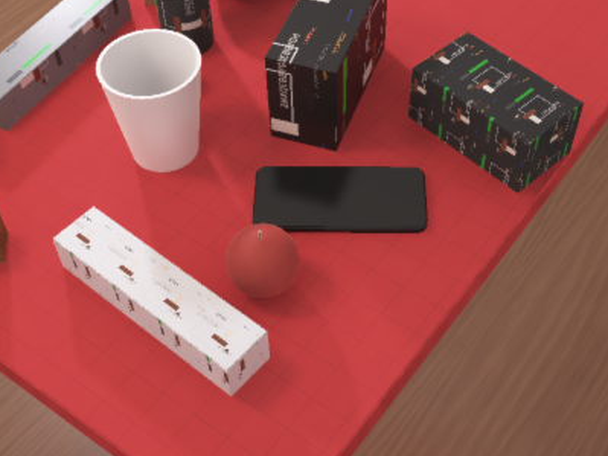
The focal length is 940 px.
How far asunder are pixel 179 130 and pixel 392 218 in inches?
7.95

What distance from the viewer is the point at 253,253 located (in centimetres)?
73.8

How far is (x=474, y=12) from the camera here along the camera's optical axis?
3.292 feet

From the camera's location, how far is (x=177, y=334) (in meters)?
0.712

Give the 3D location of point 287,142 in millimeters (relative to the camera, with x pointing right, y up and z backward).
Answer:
(-16, 80, -889)

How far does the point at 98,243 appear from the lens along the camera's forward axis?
0.768 m

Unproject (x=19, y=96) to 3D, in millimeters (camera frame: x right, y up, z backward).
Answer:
(-272, 125, -902)

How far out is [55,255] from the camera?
81.0cm

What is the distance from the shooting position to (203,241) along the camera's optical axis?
81.6 centimetres

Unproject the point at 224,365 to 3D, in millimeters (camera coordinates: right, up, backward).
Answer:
(-58, -101, -692)

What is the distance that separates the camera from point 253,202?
834mm

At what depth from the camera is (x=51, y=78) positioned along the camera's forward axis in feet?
3.061

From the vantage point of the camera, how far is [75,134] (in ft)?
2.960
